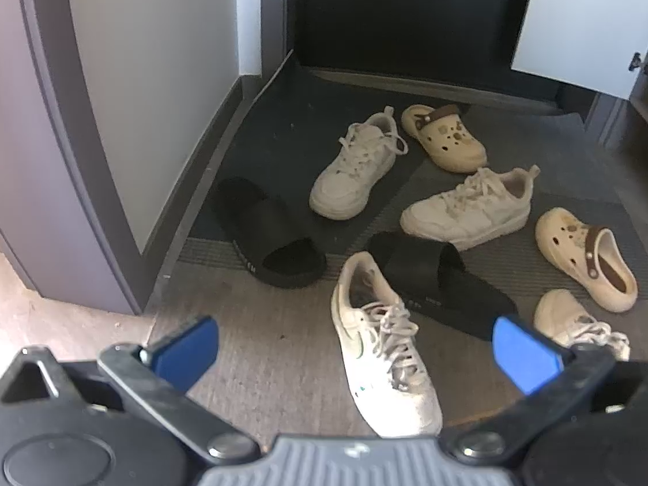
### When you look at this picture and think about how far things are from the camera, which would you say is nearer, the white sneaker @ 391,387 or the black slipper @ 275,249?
the white sneaker

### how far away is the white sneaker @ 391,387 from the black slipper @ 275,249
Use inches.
12 inches

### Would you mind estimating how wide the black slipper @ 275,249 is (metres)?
0.11 metres

